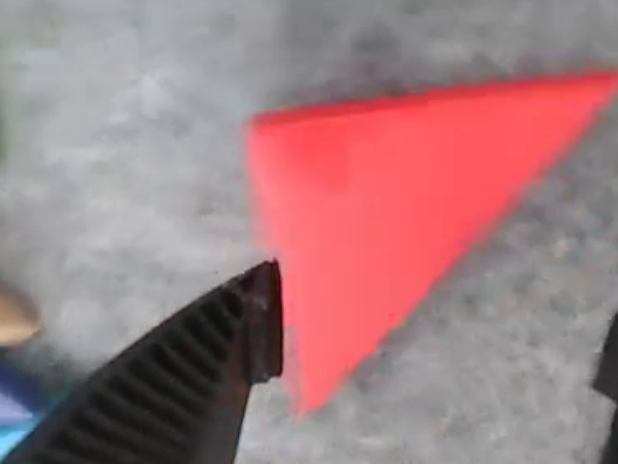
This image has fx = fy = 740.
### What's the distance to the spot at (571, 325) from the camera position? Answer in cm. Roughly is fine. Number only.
16

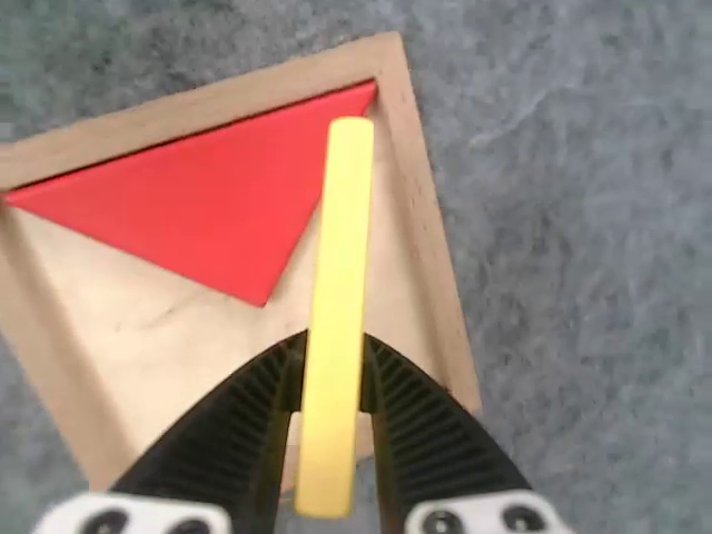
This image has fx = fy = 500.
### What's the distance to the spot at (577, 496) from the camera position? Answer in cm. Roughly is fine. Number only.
22

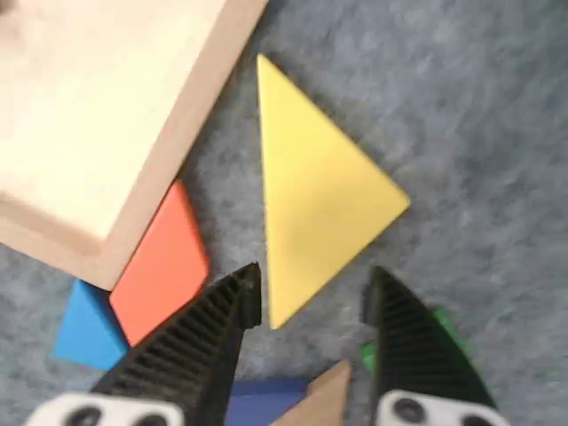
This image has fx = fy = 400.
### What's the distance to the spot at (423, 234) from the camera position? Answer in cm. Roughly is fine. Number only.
15

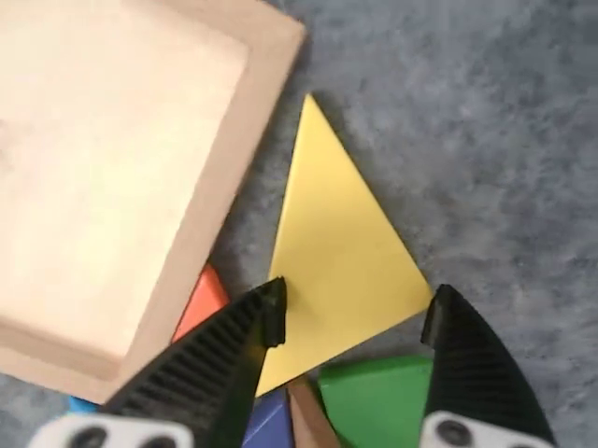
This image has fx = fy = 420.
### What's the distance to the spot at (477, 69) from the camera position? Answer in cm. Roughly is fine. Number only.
11

